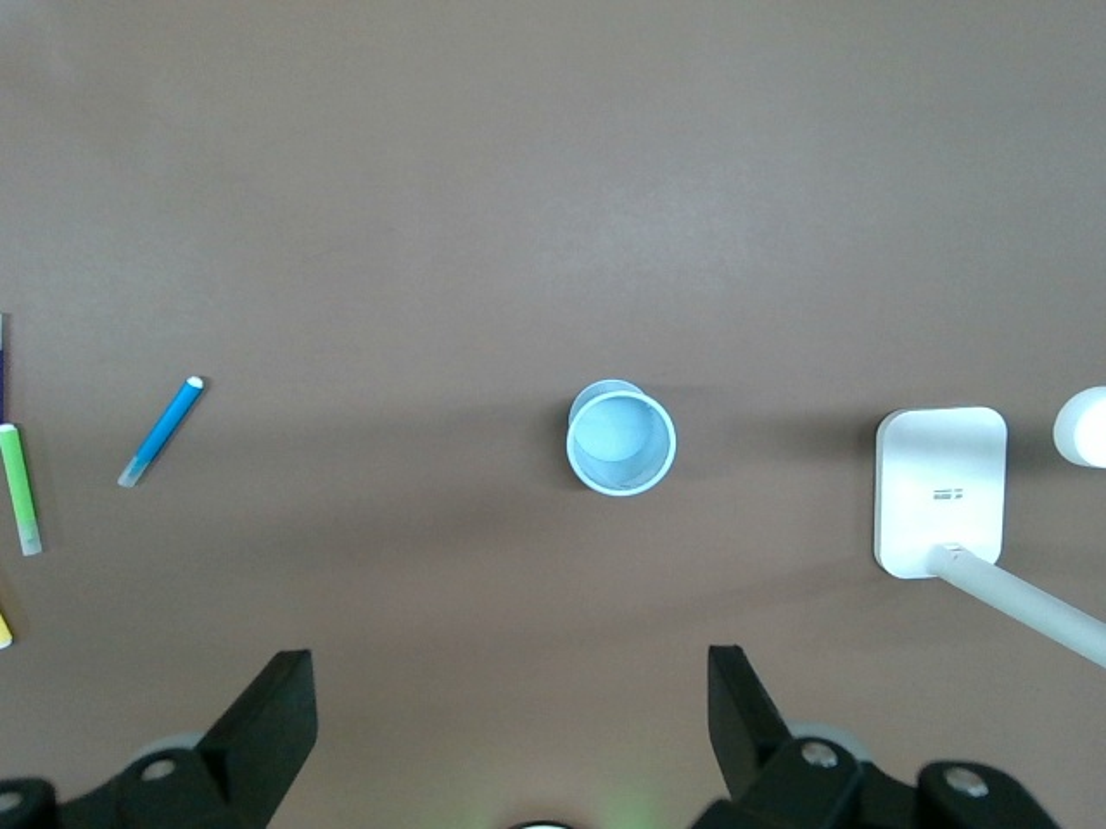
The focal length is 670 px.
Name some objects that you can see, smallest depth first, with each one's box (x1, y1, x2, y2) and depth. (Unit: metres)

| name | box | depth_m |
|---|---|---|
| blue marker | [118, 377, 204, 487] | 0.634 |
| white desk lamp | [874, 408, 1106, 667] | 0.635 |
| light blue cup | [567, 380, 677, 497] | 0.643 |
| green marker | [0, 423, 41, 556] | 0.648 |

